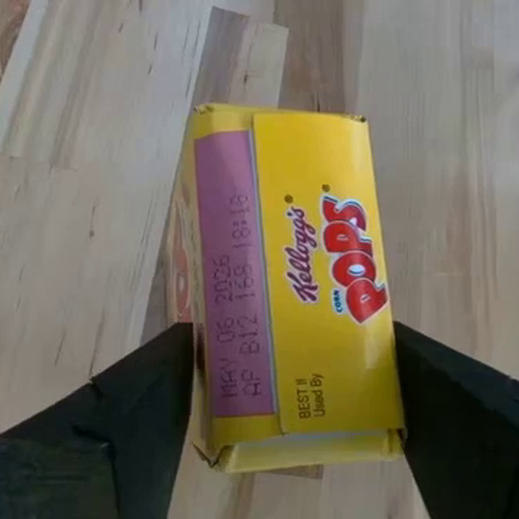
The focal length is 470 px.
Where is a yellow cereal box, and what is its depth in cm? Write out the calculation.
Position in the image: (276, 276)
Edge pixels: (258, 110), (296, 465)
Apparent span = sqrt((296 - 258)**2 + (465 - 110)**2) = 357 px
Physical span ~ 6.9 cm
Depth = focal length * physical span / apparent span = 470 * 6.9 / 357 = 9.1 cm
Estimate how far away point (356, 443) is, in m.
0.08
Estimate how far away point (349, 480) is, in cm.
20.6
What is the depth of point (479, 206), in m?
0.26
